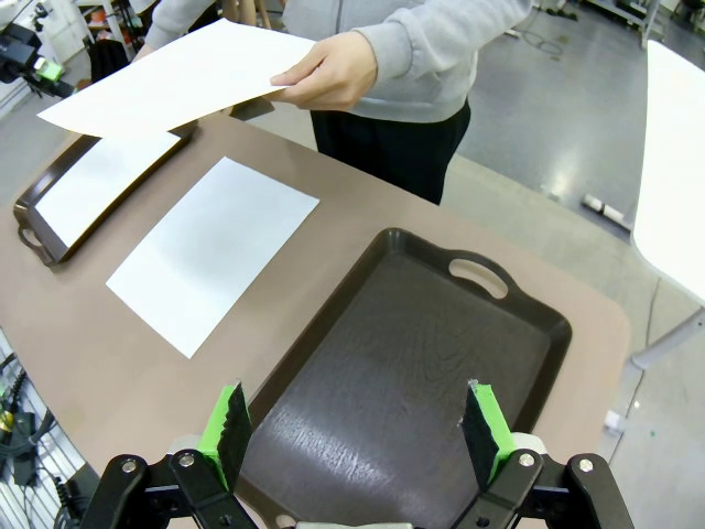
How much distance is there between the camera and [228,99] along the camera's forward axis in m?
0.363

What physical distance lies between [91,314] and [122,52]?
2.551 m

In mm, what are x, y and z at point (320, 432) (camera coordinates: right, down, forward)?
(-40, 179, 427)

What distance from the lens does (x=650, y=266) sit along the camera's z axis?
0.543 metres

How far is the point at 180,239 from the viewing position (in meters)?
0.573

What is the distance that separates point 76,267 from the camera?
21.97 inches

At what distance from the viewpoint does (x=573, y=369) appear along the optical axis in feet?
1.487

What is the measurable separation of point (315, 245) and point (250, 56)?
27.0 cm

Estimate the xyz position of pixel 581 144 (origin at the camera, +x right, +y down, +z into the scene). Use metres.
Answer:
(1.292, -0.744, 1.942)

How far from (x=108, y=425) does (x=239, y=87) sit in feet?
1.489

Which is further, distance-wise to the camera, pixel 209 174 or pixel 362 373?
pixel 209 174

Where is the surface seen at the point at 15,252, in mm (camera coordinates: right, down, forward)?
(-676, -44, 582)

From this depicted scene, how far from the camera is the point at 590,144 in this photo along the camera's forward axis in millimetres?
1943

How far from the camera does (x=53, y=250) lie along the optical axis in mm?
573

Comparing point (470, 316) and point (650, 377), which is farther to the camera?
point (650, 377)

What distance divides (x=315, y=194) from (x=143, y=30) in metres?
2.576

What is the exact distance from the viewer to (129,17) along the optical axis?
2030 millimetres

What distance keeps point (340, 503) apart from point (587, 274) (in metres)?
1.570

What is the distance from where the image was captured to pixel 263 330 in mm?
497

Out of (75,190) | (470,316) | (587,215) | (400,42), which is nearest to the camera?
(400,42)

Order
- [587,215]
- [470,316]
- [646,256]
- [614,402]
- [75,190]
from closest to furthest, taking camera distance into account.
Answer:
[470,316] < [646,256] < [75,190] < [614,402] < [587,215]

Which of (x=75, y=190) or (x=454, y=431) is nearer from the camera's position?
(x=454, y=431)

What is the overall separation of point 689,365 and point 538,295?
1.504 meters
